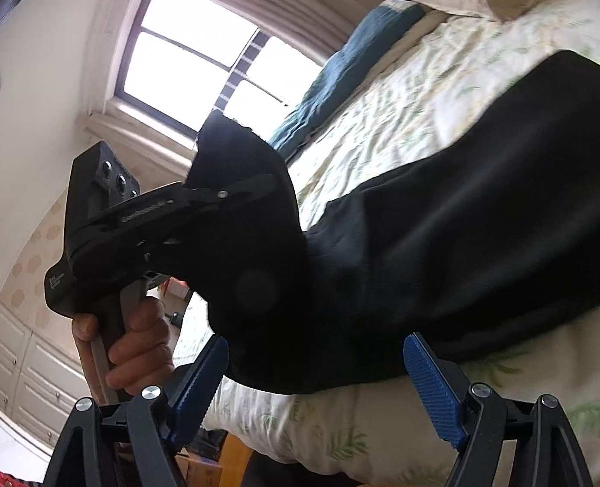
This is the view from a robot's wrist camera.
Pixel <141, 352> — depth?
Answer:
5.4 inches
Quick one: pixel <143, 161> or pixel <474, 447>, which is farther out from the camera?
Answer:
pixel <143, 161>
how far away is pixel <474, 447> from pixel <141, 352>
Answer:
6.9 inches
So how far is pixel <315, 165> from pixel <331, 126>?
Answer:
7.1 inches
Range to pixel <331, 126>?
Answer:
27.8 inches
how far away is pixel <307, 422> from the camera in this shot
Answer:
7.6 inches
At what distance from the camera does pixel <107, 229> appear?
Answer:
4.2 inches
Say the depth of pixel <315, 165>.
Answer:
24.3 inches
